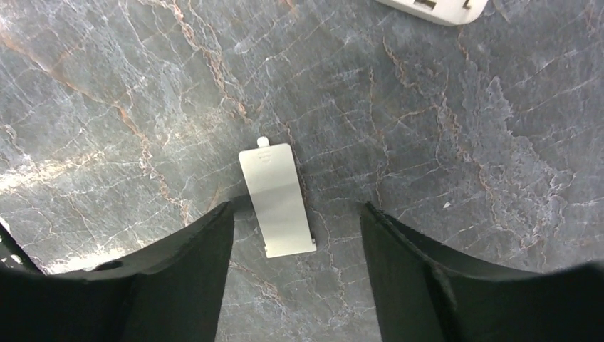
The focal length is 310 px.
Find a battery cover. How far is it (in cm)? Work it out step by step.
Location: (277, 199)
Opposite edges: (252, 203), (301, 190)
Apparent size = √((301 - 252)² + (203 - 190)²) = 51 px
True size ≈ 2.4 cm
Distance = focal length · true size / apparent size = 310 · 2.4 / 51 = 14.6 cm
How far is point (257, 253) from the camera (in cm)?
16.6
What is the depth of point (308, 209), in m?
0.153
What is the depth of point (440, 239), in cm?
16.1
